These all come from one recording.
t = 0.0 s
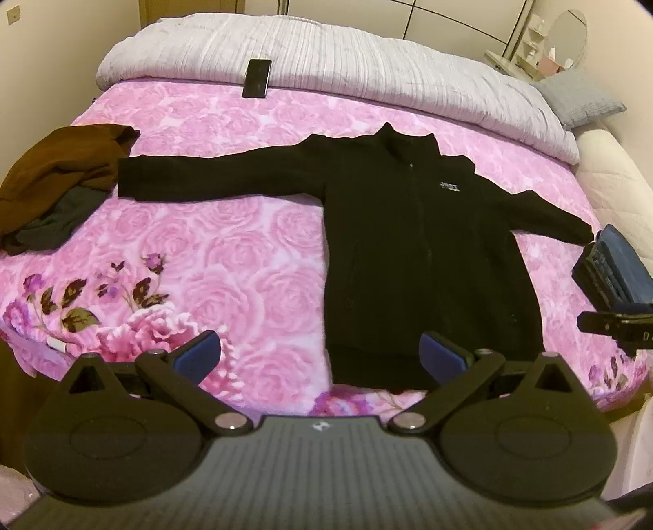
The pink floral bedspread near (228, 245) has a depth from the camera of 53 cm.
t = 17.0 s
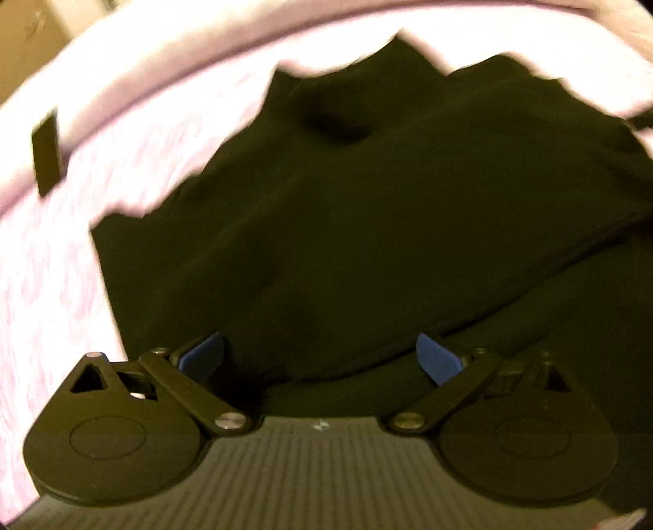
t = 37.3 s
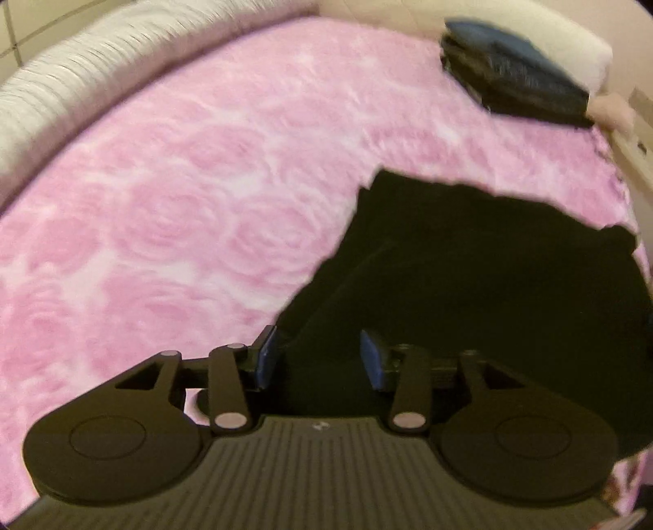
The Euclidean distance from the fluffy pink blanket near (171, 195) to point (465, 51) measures 57 cm.
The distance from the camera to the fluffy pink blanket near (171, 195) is 29 cm.
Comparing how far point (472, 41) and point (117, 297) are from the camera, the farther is point (472, 41).
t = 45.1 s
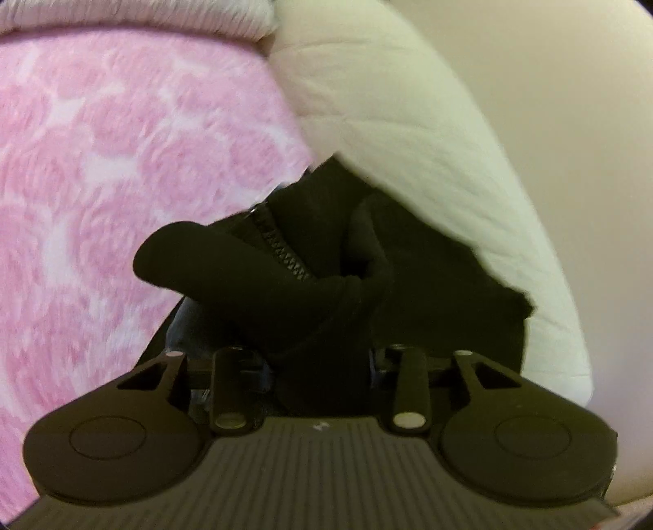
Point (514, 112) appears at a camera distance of 40 cm.
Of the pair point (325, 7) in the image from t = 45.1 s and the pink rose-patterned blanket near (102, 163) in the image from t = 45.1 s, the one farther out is point (325, 7) in the image from t = 45.1 s.
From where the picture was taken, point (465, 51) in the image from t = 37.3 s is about 43 cm away.
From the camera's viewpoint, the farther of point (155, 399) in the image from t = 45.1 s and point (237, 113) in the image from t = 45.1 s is point (237, 113) in the image from t = 45.1 s.
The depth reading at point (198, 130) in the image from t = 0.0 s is 70 cm.
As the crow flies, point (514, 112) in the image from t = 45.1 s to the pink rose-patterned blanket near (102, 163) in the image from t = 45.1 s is 62 cm.
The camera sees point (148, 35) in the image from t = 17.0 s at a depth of 32 cm.
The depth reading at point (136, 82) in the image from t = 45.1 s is 32 cm.
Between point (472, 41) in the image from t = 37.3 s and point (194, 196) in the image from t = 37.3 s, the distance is 55 cm.
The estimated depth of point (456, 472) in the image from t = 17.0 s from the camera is 4 cm.
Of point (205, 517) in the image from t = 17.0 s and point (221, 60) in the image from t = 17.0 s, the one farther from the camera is point (221, 60) in the image from t = 17.0 s.
